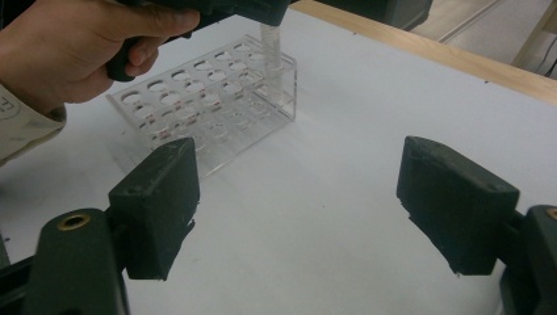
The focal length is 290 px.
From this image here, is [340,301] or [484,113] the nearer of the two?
[340,301]

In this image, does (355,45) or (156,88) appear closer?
(156,88)

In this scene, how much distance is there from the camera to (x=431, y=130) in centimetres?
30.4

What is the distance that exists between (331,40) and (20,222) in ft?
1.42

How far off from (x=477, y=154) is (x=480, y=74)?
0.641 feet

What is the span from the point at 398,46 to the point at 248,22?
25.4 centimetres

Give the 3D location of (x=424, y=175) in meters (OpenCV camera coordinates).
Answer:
(0.046, 0.006, 0.089)

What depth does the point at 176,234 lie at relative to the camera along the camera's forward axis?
0.08m

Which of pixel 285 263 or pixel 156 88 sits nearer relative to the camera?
pixel 285 263

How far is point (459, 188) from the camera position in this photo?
7.7 centimetres

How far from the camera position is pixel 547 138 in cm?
29.2

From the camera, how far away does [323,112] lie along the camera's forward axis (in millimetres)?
330

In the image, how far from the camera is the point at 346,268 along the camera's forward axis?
0.21 metres

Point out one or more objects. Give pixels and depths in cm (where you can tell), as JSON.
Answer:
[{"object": "clear rack", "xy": [204, 105]}, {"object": "held tube", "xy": [271, 46], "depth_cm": 25.0}]

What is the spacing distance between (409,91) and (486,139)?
0.10 meters

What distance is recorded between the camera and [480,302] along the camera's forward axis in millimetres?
193

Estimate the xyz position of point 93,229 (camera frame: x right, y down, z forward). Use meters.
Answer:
(-0.040, 0.016, 0.062)

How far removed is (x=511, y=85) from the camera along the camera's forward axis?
0.39 meters
